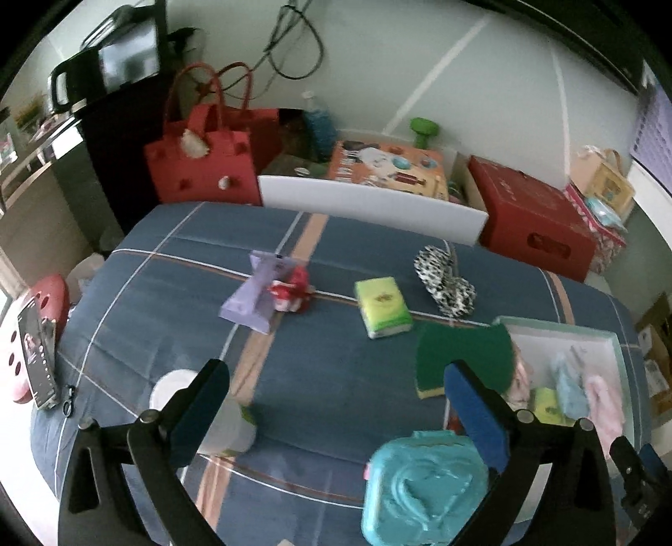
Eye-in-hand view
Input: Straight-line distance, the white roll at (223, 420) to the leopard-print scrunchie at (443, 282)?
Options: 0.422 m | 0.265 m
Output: 0.265 m
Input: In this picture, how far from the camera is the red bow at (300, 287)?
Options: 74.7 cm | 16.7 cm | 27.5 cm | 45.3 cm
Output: 27.5 cm
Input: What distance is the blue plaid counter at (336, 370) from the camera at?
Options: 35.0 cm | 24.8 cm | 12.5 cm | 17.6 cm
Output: 24.8 cm
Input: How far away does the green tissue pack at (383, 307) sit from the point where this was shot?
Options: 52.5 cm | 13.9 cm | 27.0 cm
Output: 27.0 cm
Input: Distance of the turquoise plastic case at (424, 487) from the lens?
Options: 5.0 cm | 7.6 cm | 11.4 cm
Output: 11.4 cm
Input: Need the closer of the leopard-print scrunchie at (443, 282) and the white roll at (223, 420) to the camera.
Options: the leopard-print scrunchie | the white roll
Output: the white roll
